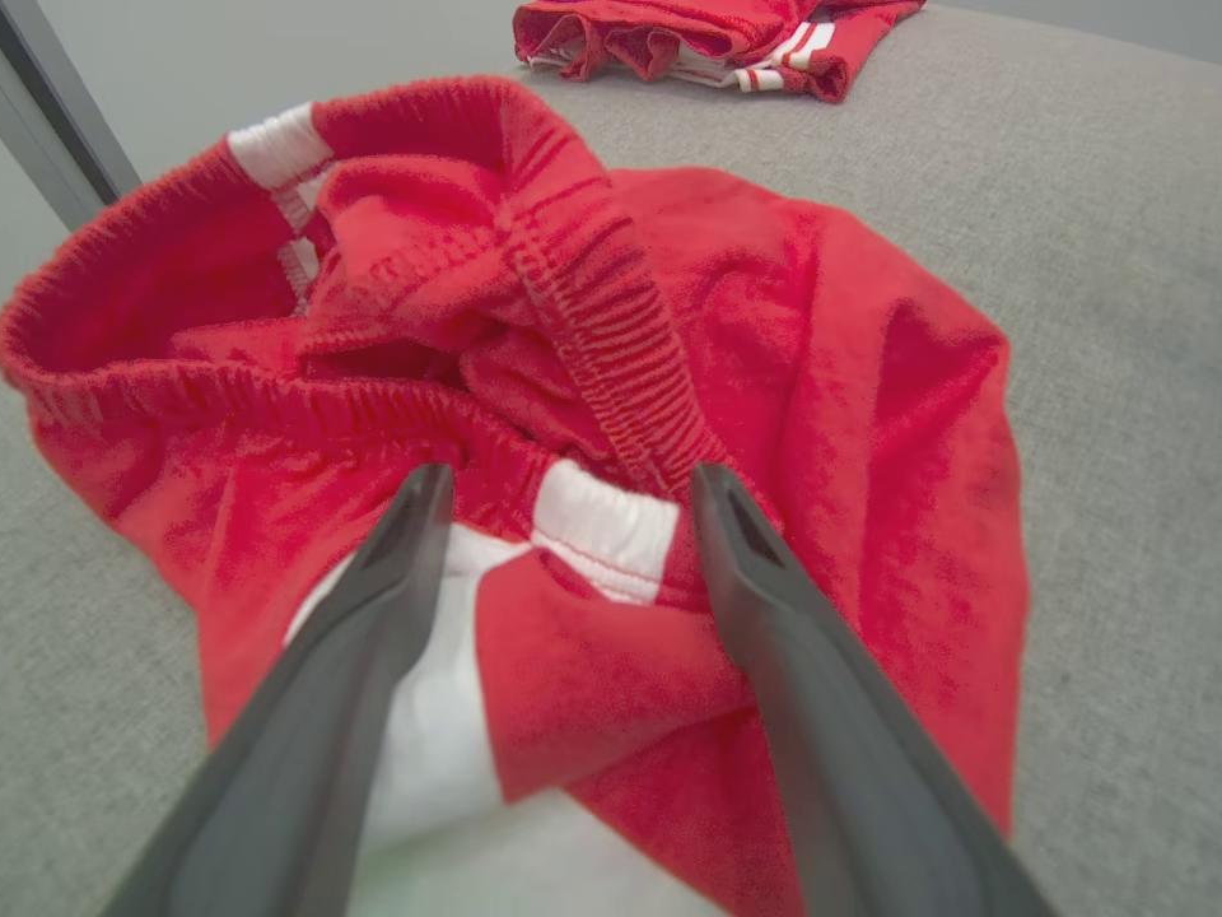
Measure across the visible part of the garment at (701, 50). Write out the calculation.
Real size ~ 17.7 cm
Edges: (516, 50), (870, 50)
Apparent size = 870 - 516 = 354 px
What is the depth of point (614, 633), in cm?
9.0
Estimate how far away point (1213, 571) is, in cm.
13.4
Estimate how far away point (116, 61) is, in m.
0.416
